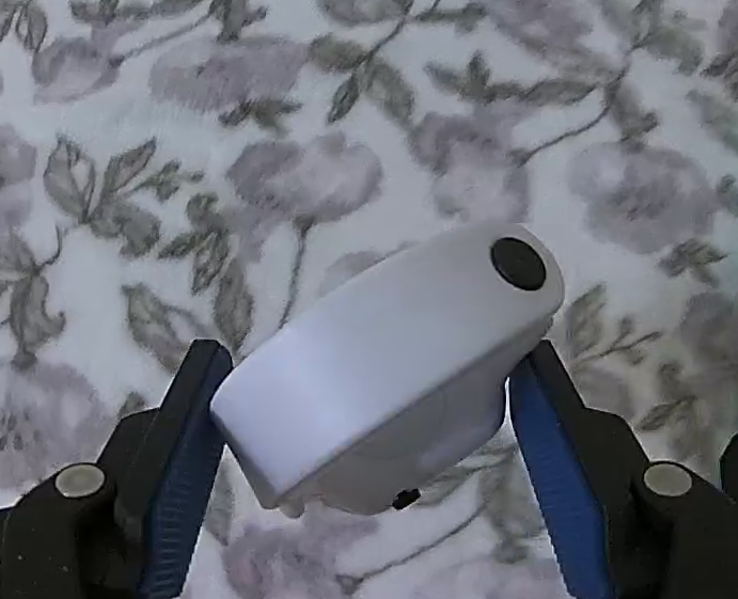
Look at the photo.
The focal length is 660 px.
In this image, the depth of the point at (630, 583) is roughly 69 mm.
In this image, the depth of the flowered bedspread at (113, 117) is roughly 295 mm.
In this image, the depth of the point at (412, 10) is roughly 321 mm.
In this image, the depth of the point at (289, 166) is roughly 290 mm.
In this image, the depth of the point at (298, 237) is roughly 279 mm.
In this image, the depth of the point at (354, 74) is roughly 306 mm.
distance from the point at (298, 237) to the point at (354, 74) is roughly 90 mm
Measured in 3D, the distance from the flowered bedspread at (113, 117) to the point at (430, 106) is 155 mm.
